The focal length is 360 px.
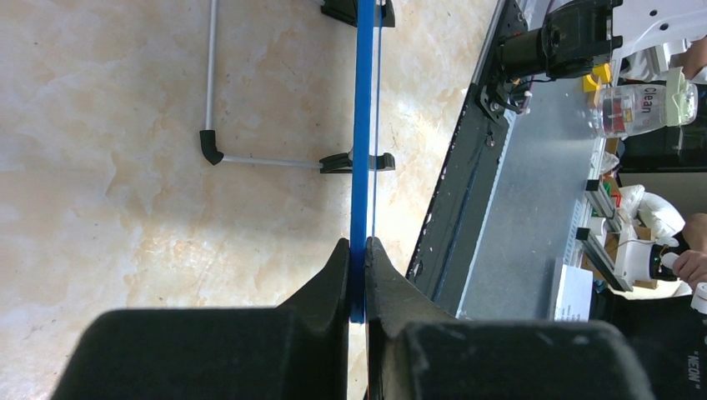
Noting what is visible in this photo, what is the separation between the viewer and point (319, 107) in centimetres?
33.2

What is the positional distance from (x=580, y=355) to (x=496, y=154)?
1.841 ft

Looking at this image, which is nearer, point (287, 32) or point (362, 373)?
point (362, 373)

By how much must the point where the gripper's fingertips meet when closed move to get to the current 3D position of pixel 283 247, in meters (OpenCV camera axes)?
(-0.066, 0.022, 0.164)

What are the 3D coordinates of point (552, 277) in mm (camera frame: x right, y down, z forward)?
(393, 157, 730)

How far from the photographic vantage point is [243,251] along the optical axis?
289mm

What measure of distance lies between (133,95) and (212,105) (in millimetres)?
50

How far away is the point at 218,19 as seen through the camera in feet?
0.874

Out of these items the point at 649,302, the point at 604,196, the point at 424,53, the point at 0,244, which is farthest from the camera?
the point at 649,302

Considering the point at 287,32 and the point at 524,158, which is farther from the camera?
the point at 524,158

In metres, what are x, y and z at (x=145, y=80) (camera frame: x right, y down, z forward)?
(-0.142, -0.080, 0.237)

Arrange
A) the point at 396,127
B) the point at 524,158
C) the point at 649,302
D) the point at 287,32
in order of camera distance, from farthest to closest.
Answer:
1. the point at 649,302
2. the point at 524,158
3. the point at 396,127
4. the point at 287,32

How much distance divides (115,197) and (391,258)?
27.3cm

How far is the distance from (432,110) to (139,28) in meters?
0.319

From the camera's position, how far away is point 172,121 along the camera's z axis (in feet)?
0.819

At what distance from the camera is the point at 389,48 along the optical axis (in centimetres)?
39.2

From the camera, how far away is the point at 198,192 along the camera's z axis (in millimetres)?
264

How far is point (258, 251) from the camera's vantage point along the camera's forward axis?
0.976 ft

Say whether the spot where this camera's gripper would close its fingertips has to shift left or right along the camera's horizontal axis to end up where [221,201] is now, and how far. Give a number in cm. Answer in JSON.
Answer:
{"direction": "left", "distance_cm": 10.6}

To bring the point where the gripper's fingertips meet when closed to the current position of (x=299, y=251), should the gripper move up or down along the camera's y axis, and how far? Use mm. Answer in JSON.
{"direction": "down", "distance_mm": 27}

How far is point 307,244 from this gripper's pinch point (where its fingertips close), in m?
0.188

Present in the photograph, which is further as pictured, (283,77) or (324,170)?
(324,170)

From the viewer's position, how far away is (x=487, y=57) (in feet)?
1.706

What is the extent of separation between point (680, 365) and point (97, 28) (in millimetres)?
1304

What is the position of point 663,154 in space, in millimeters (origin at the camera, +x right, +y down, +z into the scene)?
(2680, -401, 3141)

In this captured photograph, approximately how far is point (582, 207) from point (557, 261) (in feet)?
0.596

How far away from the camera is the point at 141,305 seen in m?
0.241
